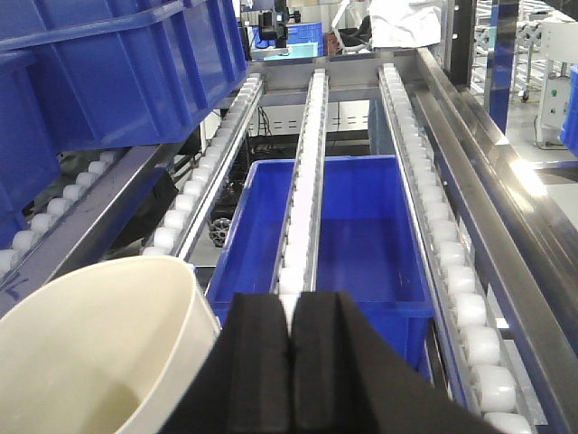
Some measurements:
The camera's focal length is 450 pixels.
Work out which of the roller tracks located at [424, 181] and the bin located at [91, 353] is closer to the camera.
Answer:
The bin
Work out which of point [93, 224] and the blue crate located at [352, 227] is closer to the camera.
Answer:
Point [93, 224]
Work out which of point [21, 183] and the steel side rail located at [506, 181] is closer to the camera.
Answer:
The steel side rail located at [506, 181]
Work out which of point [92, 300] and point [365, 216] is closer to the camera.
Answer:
Point [92, 300]
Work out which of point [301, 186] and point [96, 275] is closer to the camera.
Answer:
Point [96, 275]
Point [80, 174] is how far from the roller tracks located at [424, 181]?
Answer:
48.0 centimeters
